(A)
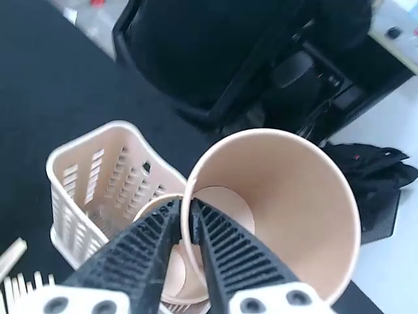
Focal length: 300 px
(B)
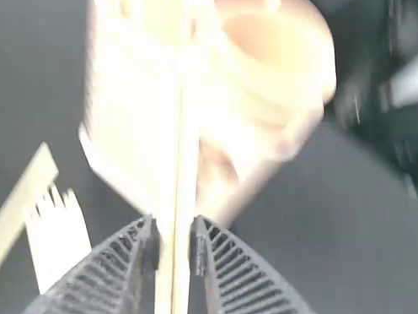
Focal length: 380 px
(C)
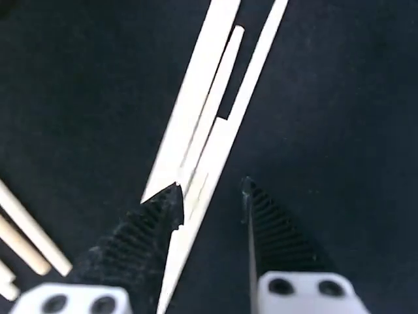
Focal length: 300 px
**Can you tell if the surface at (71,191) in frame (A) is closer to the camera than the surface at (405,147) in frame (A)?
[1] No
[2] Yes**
2

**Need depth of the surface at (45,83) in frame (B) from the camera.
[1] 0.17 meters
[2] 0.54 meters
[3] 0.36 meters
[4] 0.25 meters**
3

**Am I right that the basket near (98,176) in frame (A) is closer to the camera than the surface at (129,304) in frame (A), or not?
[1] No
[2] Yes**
1

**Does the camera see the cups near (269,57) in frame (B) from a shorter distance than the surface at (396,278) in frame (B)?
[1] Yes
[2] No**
1

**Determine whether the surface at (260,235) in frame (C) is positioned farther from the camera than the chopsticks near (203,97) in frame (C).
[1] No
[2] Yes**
1

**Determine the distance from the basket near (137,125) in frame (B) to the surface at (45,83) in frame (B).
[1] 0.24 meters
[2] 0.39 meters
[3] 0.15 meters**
3

